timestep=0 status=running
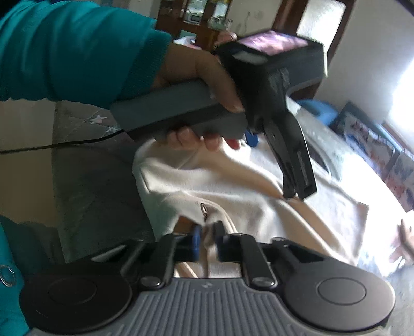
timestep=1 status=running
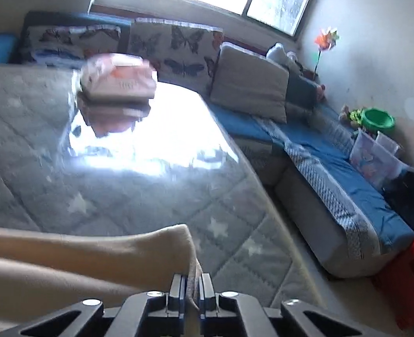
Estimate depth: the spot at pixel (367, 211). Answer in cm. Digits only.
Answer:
127.8
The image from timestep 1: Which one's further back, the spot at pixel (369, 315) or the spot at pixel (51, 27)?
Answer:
spot at pixel (51, 27)
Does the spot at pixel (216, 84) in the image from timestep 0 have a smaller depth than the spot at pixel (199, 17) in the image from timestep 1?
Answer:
yes
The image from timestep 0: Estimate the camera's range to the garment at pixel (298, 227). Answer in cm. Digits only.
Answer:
20.3
